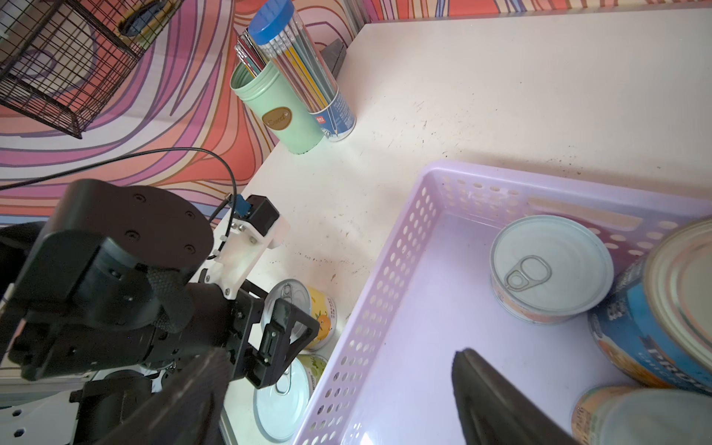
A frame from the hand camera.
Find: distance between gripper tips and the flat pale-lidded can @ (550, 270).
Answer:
around 0.190 m
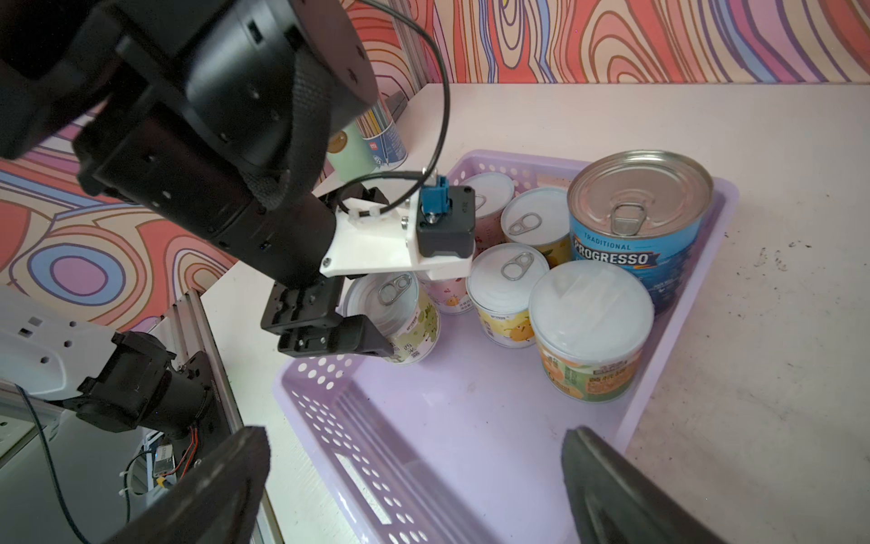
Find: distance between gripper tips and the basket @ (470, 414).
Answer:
around 0.210 m
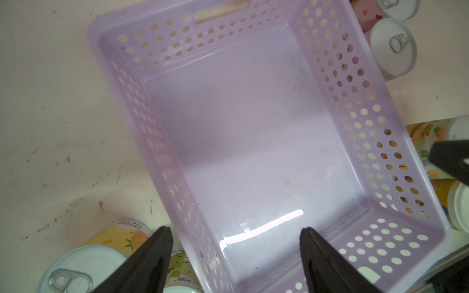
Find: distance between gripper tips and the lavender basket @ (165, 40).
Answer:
around 0.187 m
